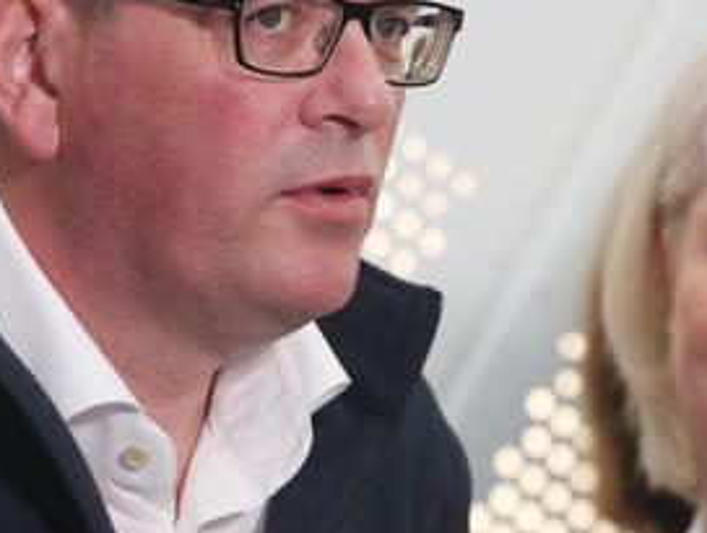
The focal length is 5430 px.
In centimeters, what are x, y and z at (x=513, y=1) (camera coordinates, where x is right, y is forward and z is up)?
(15, 494, 24)

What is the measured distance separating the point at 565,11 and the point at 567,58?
43 millimetres

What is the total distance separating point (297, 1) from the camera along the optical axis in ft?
10.3

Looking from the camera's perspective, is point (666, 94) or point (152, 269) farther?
point (666, 94)

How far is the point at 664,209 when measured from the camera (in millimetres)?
4628

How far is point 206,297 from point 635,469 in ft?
5.98

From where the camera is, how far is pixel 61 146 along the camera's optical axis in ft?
10.7

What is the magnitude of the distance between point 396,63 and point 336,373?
1.04ft

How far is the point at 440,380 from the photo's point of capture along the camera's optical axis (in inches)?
195

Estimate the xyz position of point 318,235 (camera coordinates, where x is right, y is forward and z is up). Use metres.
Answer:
(-0.02, 3.15, 0.02)

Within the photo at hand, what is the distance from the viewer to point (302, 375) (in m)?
3.52

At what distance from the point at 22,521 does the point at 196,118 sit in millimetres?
254

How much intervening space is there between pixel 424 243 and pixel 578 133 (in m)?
0.18

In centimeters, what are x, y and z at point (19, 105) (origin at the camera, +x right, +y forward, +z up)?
(-20, 326, 10)

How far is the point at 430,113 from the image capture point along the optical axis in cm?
489

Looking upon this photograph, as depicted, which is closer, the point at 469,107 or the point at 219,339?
the point at 219,339

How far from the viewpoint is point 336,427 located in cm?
363

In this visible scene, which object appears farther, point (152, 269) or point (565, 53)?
point (565, 53)

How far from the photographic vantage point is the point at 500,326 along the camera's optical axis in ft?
16.3

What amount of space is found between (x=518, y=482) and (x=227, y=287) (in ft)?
6.07

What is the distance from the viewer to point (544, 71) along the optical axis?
16.3ft
